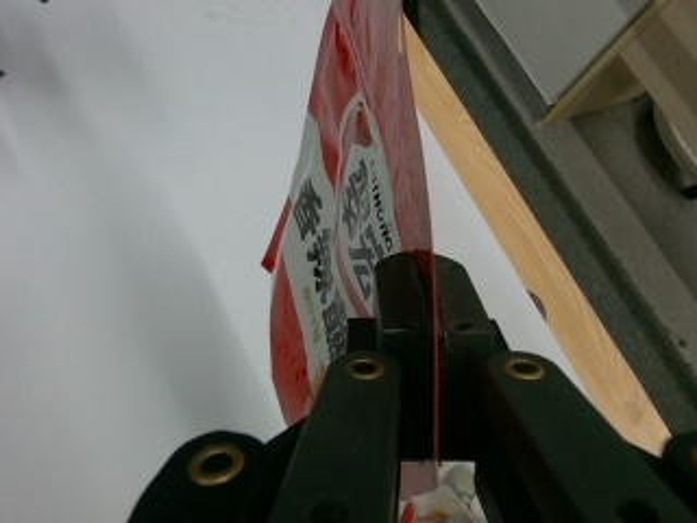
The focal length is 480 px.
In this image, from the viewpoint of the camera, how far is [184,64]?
1.548 ft

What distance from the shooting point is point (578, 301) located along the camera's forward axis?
0.521 meters

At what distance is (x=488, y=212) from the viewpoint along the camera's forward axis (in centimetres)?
53.5

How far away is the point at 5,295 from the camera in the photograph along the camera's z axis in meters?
0.344

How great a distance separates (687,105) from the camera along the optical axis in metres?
1.186

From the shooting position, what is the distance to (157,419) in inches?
13.32

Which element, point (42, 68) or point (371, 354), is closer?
point (371, 354)

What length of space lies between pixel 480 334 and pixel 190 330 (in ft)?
1.077

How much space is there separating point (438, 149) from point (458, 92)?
108.3 centimetres

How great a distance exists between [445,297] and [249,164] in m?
0.386

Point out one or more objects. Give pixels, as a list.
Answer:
- thin red film [349,251]

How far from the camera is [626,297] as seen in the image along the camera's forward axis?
1.349 meters

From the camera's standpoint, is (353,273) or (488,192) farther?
(488,192)

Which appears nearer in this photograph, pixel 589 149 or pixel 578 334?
pixel 578 334

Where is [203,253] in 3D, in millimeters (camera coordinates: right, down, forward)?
(-119, -6, 399)

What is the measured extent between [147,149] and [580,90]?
55.51 inches

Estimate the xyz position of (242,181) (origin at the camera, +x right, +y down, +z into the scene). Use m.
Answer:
(-0.095, -0.072, 0.437)

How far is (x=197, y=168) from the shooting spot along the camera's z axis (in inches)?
16.89
